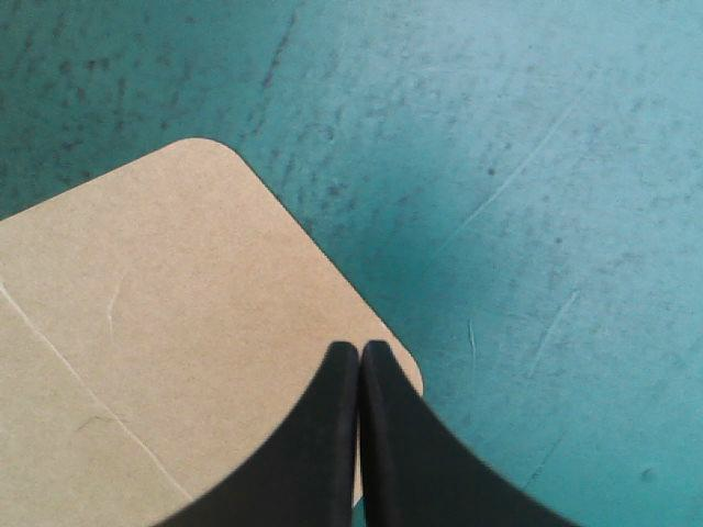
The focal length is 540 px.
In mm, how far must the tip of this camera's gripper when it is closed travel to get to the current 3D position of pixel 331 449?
46

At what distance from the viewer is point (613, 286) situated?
0.575 ft

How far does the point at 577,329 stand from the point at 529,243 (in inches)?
1.29

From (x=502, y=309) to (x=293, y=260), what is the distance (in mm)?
72

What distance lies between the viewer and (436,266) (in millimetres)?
181

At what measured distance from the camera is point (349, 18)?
0.17 meters

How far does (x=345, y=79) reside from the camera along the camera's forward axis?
175mm

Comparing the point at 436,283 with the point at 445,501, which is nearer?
the point at 445,501

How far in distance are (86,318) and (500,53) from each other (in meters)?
0.17

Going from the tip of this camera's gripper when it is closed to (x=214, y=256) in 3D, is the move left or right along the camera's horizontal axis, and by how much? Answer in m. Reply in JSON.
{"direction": "left", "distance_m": 0.048}

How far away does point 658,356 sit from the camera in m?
0.18

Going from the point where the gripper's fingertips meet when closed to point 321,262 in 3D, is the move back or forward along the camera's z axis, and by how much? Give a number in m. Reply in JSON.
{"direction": "forward", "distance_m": 0.063}

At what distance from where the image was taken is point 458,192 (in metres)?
0.18

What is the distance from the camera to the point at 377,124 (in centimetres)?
17.6

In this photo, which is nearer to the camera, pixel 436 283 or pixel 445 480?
pixel 445 480

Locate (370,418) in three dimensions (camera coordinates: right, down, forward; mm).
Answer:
(3, 30, 89)

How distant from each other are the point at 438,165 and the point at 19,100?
14.5 cm

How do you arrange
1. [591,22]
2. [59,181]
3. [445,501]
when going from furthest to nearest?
1. [59,181]
2. [591,22]
3. [445,501]

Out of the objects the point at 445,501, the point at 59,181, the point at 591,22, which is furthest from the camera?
the point at 59,181

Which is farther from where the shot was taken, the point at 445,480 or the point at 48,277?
the point at 48,277

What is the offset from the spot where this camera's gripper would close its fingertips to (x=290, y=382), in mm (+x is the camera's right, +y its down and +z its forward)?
(-23, 19, 70)

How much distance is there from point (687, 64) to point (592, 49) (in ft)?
0.09

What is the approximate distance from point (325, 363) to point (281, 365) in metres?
0.09

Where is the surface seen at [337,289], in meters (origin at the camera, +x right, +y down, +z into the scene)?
(-0.004, 0.018, 0.186)

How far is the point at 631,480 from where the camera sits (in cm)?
18.4

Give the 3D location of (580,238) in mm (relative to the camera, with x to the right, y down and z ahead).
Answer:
(73, 0, 174)

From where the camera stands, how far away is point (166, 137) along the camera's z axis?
18.4 centimetres
